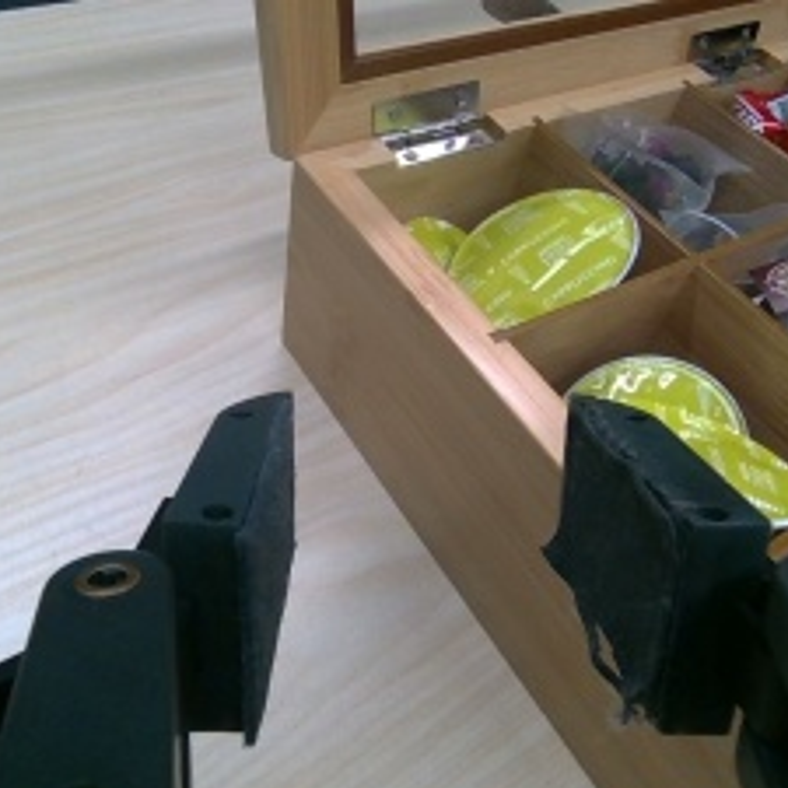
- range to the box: 7.2 inches
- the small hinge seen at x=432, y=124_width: 0.8 inches
